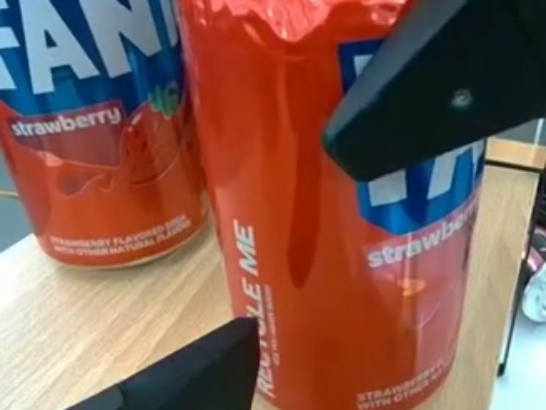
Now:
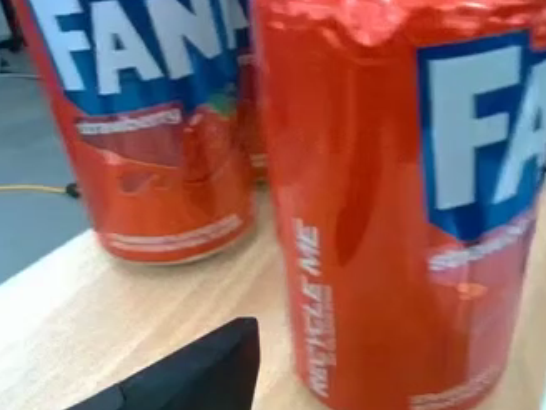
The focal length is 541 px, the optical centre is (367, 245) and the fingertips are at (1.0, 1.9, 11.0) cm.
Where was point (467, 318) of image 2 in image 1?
[411, 314]
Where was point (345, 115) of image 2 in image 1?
[276, 112]
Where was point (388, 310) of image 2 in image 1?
[330, 308]
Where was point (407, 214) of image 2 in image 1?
[342, 211]
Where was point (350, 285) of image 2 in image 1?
[289, 284]
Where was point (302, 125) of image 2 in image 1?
[233, 123]
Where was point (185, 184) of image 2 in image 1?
[129, 185]
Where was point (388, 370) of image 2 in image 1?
[333, 368]
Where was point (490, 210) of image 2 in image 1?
[425, 206]
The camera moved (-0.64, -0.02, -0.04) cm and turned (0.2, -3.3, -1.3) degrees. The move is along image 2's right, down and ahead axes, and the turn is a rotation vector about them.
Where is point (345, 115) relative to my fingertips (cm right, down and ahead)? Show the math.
Match in image 1: (276, 112)
Lens distortion: small
Without the rotation = (276, 112) rotated by (-0.2, 3.3, 1.3) degrees = (311, 113)
Disparity in x = 311 - 345 = -34 px
Pixels from centre = 311 - 367 = -56 px
Depth = (focal length * move right - pixels from centre * move ahead) / disparity = (541 * (-0.64) - (-56) * (-0.04)) / (-34) = (-346.24 - 2.24) / (-34) = -348.48 / (-34) = 10.2 cm
Right of the camera = (x - centre x) * depth / focal length = (345 - 367) * 10.2 / 541 = -0.4 cm
Down from the camera = (y - centre y) * depth / focal length = (115 - 245) * 10.2 / 541 = -2.5 cm
Offset = (right, down, depth) - fingertips = (-0.4, -2.5, 10.2) - (1.0, 1.9, 11.0) = (-1.4, -4.4, -0.8) cm
Is that point where the fingertips would close? no
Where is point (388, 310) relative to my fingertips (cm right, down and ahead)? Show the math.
Match in image 1: (330, 308)
Lens distortion: small
Without the rotation = (330, 308) rotated by (-0.2, 3.3, 1.3) degrees = (360, 309)
Disparity in x = 360 - 388 = -28 px
Pixels from centre = 360 - 367 = -7 px
Depth = (focal length * move right - pixels from centre * move ahead) / disparity = (541 * (-0.64) - (-7) * (-0.04)) / (-28) = (-346.24 - 0.28) / (-28) = -346.52 / (-28) = 12.4 cm
Right of the camera = (x - centre x) * depth / focal length = (388 - 367) * 12.4 / 541 = 0.5 cm
Down from the camera = (y - centre y) * depth / focal length = (310 - 245) * 12.4 / 541 = 1.5 cm
Offset = (right, down, depth) - fingertips = (0.5, 1.5, 12.4) - (1.0, 1.9, 11.0) = (-0.5, -0.4, 1.4) cm
Is that point where the fingertips would close? maybe
